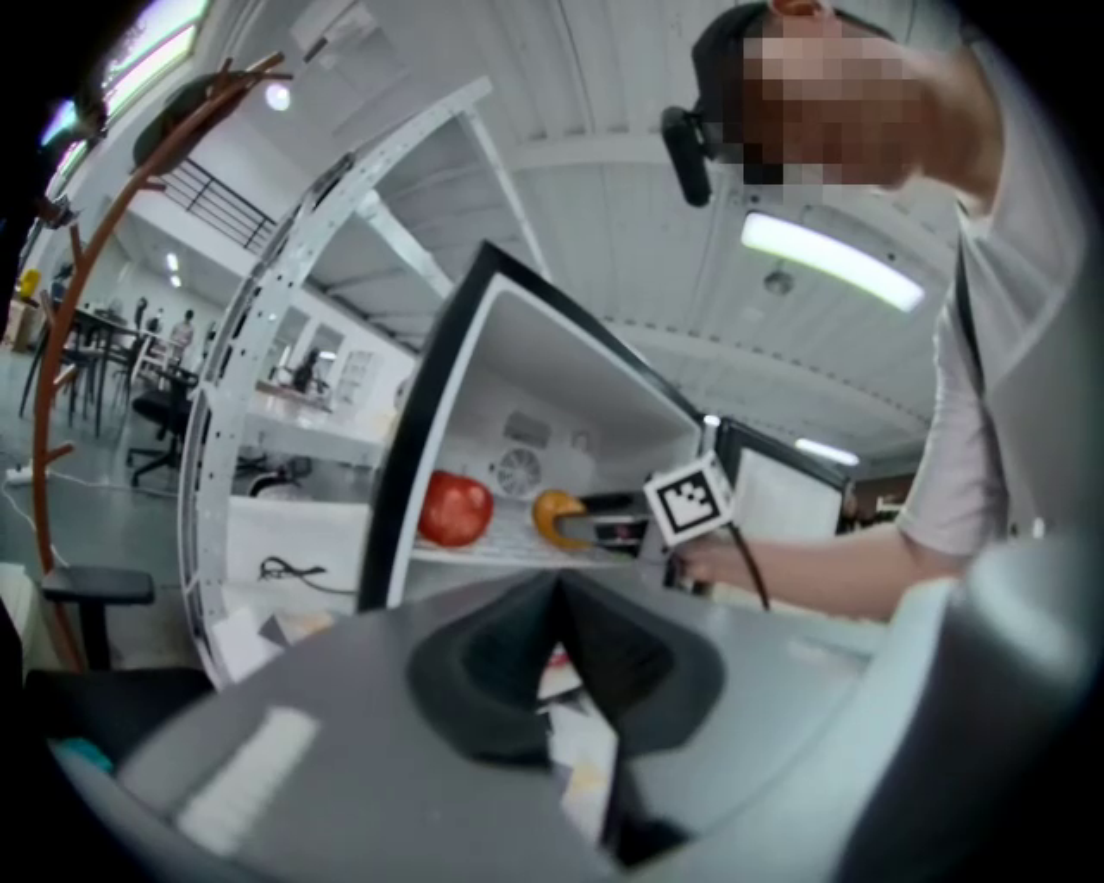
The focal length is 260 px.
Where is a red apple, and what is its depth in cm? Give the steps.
Pixel: (457, 509)
Edge pixels: (448, 547), (465, 476)
Size in the image = √((465 − 448)² + (547 − 476)²) = 73 px
Real size ≈ 6.7 cm
Distance from the camera = focal length × real size ÷ size in the image = 260 × 6.7 ÷ 73 = 23.9 cm
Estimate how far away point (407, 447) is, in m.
0.159
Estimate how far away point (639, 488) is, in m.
0.445
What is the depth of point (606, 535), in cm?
27.2
